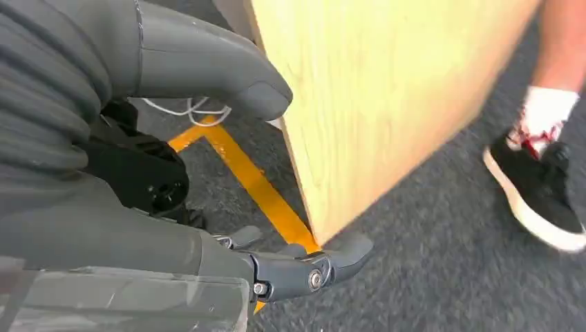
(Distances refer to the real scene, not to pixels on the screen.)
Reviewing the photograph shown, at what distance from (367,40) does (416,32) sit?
0.316 ft

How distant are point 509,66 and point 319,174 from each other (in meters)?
0.89

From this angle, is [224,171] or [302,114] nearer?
[302,114]

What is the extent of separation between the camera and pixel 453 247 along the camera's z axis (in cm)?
67.0

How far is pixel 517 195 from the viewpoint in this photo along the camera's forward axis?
64.7 centimetres

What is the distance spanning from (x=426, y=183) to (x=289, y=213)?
0.36 metres

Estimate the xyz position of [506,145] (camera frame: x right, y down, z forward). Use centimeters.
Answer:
(49.7, -5.3, 69.3)

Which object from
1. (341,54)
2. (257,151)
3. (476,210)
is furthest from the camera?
(257,151)

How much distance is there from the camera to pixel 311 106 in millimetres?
351

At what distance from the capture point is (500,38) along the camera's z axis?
0.59m

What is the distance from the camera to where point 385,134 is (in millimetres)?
535

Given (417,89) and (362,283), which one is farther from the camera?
(362,283)

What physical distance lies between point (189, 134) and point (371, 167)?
620mm

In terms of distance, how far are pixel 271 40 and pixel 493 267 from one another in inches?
26.47

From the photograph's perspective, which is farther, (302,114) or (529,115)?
(529,115)

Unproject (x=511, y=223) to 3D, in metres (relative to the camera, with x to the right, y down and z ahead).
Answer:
(0.503, 0.129, 0.685)

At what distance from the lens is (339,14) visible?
0.29 metres

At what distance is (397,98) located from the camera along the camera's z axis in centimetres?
47.3

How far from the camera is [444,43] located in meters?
0.46

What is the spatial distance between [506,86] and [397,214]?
0.58 meters

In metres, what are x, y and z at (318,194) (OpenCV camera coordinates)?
(0.044, 0.046, 0.518)

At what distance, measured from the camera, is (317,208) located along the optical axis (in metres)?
0.56

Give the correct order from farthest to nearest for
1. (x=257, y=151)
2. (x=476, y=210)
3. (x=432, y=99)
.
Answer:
(x=257, y=151) → (x=476, y=210) → (x=432, y=99)
